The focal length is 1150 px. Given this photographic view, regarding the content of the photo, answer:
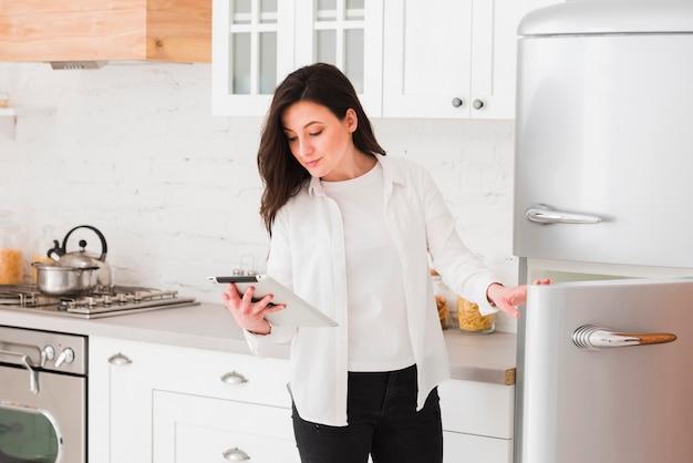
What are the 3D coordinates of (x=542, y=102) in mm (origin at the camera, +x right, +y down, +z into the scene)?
(423, -278, 2486)

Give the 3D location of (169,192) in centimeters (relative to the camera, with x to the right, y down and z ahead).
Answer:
(-60, -13, 394)

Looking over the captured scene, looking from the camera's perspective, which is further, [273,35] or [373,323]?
[273,35]

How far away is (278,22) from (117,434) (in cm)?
128

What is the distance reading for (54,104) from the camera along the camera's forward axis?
4160 mm

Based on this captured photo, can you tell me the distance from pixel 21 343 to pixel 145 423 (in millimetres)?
494

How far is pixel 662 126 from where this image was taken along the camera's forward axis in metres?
2.36

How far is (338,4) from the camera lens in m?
3.16

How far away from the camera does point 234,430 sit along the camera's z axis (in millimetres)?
3148

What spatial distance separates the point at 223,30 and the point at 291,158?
93 cm

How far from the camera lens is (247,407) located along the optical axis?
3.11m

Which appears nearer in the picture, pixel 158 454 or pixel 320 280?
pixel 320 280

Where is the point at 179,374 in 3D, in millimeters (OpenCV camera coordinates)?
(-467, 402, 3234)

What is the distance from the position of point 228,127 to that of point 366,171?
4.32 feet

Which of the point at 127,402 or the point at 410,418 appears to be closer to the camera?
the point at 410,418

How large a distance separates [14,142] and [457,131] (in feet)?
5.90

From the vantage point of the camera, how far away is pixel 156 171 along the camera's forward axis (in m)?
3.96

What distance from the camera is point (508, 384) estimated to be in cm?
273

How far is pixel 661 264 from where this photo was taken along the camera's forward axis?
2389 millimetres

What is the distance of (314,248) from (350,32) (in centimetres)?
86

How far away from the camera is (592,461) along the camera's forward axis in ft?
7.07
